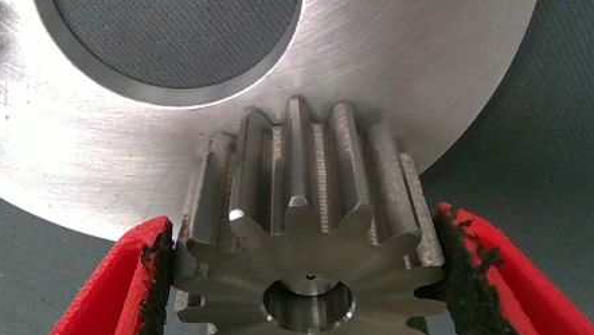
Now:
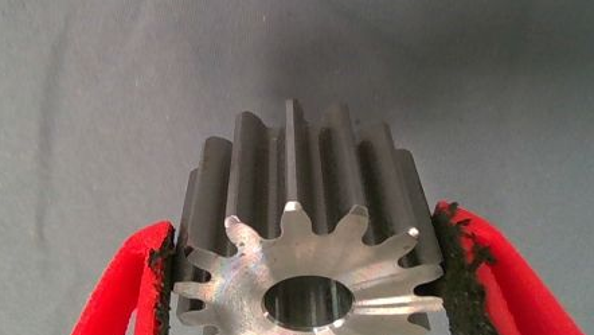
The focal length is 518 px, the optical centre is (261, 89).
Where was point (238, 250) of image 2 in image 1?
moved
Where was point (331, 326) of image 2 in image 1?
moved
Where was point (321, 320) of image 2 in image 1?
moved
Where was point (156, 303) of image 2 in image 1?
on the gripper
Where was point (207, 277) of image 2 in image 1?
moved
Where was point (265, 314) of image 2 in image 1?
moved
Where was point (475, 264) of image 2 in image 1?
on the gripper
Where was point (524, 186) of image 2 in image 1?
out of view
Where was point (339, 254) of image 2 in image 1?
moved
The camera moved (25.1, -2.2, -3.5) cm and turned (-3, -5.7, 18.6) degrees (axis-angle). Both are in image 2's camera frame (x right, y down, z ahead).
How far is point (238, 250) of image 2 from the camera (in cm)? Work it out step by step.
Same point in image 1: it moved, so can't triangulate
Depth by eye ≈ 8.3 cm
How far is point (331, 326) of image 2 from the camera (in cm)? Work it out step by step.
Same point in image 1: it moved, so can't triangulate
Depth by eye ≈ 9.2 cm
